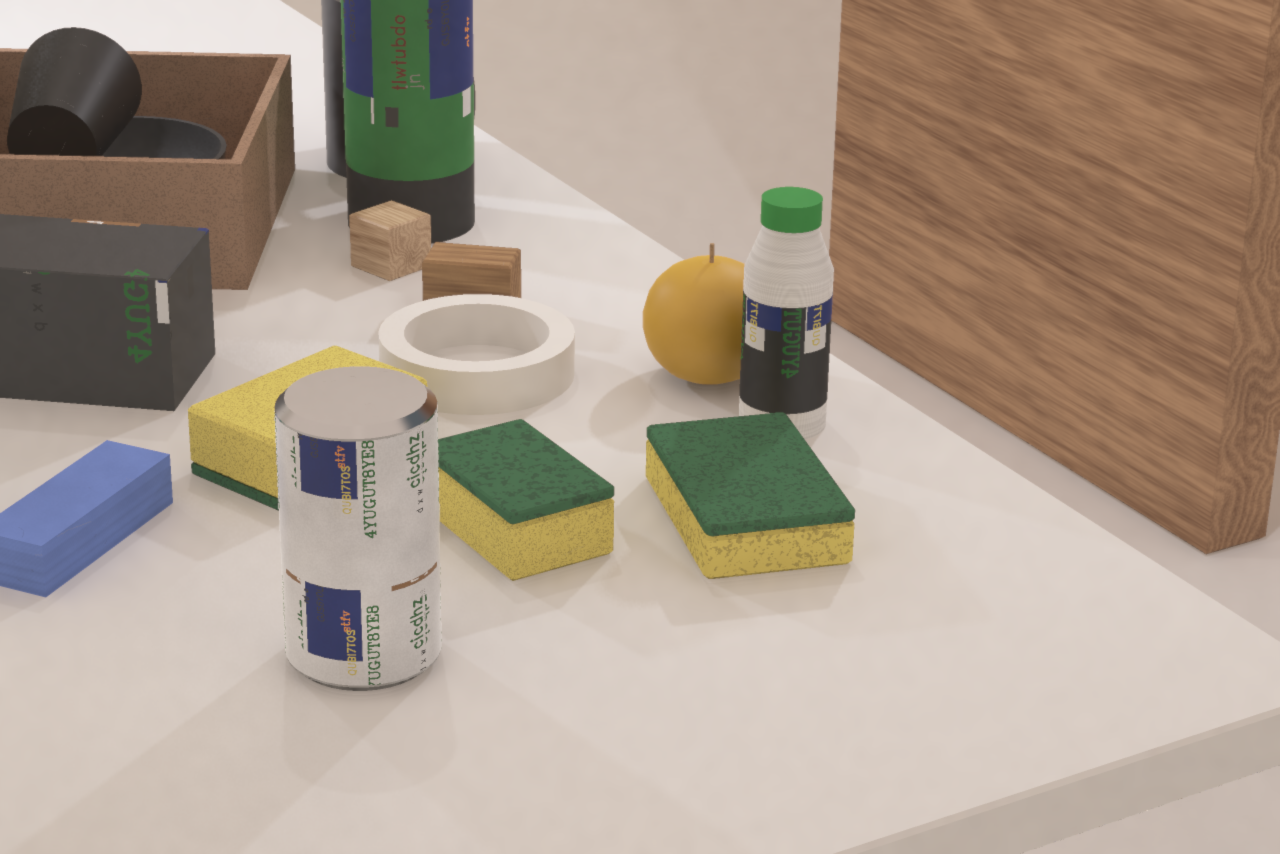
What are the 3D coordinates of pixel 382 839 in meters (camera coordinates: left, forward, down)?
(0.098, 1.016, 0.157)

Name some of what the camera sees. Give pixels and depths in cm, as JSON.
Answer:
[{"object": "block", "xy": [389, 240], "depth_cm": 150.8}]

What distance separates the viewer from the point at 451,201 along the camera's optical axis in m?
1.57

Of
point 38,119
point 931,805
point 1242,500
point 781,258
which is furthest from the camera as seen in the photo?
point 1242,500

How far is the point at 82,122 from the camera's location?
1510mm

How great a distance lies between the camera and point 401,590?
109.6 cm

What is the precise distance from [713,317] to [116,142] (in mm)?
472

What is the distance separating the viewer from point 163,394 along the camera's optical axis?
1.35 metres

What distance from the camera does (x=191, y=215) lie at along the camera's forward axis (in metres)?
1.49

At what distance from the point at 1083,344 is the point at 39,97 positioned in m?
1.40

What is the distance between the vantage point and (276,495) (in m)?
1.26

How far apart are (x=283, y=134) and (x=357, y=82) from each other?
4.21 inches

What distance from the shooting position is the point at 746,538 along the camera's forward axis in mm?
1200

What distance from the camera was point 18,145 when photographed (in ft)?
4.98

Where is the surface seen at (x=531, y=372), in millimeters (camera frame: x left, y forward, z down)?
(55, 1361, -28)

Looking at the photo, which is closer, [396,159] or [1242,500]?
[396,159]

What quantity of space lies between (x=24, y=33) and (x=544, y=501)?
0.90 meters

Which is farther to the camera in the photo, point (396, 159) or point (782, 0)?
point (782, 0)
